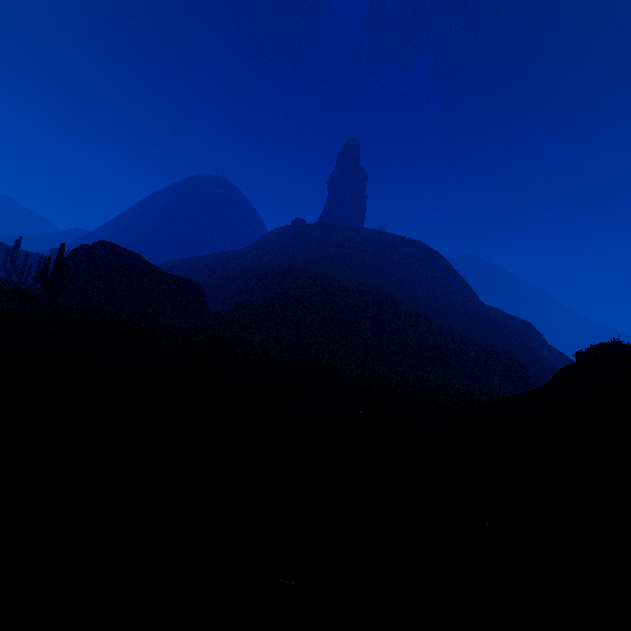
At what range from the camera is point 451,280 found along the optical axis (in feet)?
236

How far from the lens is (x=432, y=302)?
5939cm

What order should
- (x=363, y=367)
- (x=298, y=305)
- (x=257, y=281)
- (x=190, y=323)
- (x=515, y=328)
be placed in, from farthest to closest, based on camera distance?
(x=515, y=328), (x=257, y=281), (x=298, y=305), (x=190, y=323), (x=363, y=367)

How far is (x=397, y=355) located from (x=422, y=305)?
2772cm

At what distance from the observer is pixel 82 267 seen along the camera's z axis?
28228mm

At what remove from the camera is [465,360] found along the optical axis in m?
35.4

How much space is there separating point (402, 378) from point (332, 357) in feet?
15.3

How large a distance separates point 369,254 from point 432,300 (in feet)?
47.3

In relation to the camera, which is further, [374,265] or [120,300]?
[374,265]

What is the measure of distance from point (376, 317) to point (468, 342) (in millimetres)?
13656

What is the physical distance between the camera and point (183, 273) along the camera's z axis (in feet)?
221

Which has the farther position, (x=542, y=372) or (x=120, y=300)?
(x=542, y=372)

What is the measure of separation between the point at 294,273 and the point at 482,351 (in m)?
21.4

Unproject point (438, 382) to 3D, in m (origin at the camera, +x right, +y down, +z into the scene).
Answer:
(7.19, 3.91, 24.49)

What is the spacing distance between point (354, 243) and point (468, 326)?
2560cm

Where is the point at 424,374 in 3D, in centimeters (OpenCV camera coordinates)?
(754, 409, 2891)

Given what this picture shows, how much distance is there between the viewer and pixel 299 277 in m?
45.4

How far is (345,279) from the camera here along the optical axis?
5291 cm

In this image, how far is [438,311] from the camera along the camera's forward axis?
5799cm

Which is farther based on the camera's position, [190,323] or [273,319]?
[273,319]

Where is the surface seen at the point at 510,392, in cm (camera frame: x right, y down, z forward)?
(1456, 576, 3163)

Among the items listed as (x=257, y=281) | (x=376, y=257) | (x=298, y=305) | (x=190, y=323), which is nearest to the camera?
(x=190, y=323)

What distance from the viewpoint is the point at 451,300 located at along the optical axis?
62214 millimetres
